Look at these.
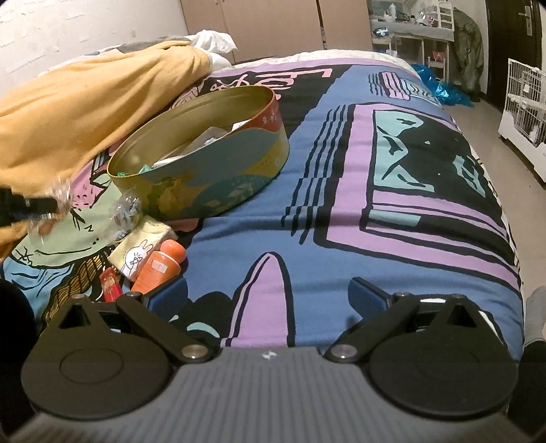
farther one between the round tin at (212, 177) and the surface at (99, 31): the surface at (99, 31)
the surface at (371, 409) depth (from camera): 3.4 centimeters
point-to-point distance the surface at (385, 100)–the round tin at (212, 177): 36.7 centimeters
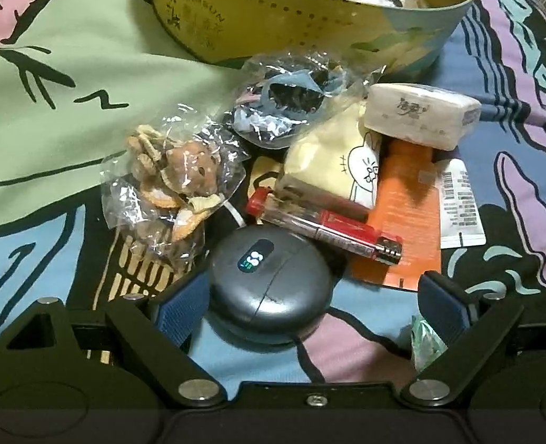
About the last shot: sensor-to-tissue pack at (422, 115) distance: 19.3 centimeters
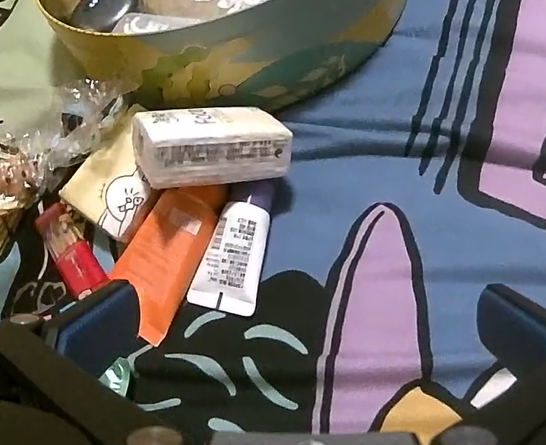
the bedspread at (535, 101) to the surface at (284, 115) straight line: 15.7 centimeters
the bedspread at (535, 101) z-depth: 29.3 centimeters
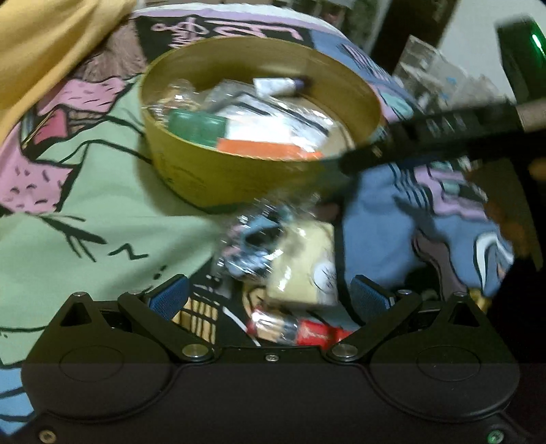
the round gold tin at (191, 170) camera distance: 19.3 centimeters
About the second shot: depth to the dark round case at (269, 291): 17.1 centimeters
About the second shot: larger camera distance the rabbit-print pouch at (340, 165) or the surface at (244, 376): the rabbit-print pouch at (340, 165)
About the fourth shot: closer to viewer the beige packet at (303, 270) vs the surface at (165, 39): the beige packet at (303, 270)
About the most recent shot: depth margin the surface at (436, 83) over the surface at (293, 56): 101.8 centimeters
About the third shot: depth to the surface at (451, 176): 28.9 centimeters
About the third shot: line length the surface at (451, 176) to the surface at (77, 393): 25.7 centimeters
